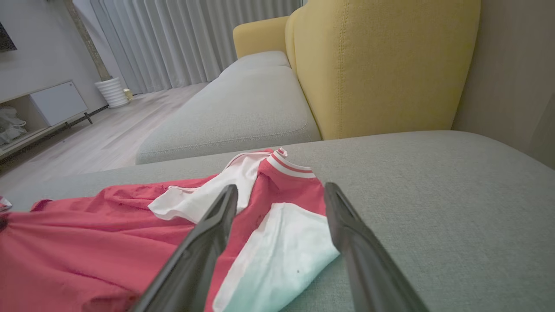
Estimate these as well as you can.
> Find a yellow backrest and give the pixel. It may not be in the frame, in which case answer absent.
(381, 65)
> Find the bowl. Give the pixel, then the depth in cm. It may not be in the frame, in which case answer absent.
absent
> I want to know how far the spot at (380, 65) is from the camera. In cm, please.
43.3
